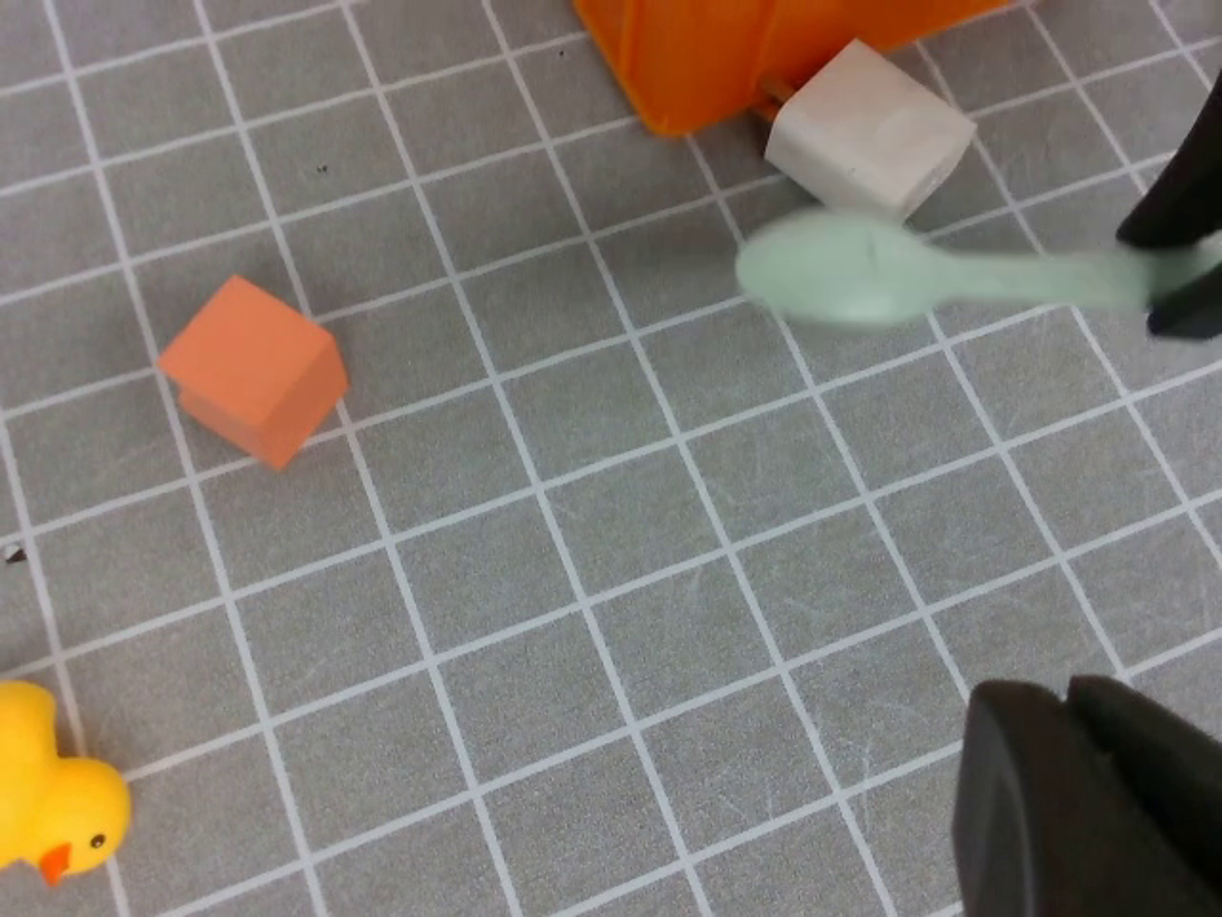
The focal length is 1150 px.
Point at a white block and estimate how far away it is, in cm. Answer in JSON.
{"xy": [869, 130], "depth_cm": 41.0}
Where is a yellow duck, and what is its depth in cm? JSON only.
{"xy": [48, 805], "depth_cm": 29.3}
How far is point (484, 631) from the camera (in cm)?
36.3
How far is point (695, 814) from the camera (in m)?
0.347
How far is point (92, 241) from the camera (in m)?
0.393
